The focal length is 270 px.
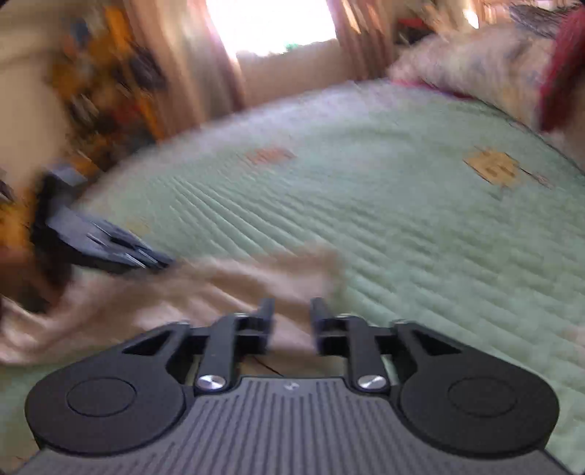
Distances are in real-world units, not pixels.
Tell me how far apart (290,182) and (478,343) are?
353mm

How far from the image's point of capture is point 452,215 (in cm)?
24.5

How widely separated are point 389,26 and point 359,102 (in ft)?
4.69

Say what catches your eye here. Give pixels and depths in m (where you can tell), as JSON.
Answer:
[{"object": "cluttered yellow shelf", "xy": [102, 87], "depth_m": 1.688}, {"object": "garment", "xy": [205, 292]}, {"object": "bright window", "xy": [270, 26]}]

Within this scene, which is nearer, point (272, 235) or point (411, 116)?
point (272, 235)

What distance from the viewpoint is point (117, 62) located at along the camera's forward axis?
1552 millimetres

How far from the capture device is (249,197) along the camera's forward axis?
1.421ft

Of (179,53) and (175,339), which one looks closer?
(175,339)

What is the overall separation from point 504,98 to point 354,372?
0.61 metres

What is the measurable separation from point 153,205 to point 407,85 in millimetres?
1075

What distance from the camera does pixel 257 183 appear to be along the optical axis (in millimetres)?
472

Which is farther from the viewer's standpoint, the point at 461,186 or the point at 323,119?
the point at 323,119

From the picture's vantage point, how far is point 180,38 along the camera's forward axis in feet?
5.62

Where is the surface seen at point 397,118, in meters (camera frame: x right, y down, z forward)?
(0.245, -0.288, 0.569)

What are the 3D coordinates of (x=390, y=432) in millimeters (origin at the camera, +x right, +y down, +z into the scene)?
(18, 36, 39)

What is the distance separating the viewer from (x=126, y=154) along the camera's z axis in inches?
80.95

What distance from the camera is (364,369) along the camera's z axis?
0.06 meters

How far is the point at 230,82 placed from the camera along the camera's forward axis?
1.97 m
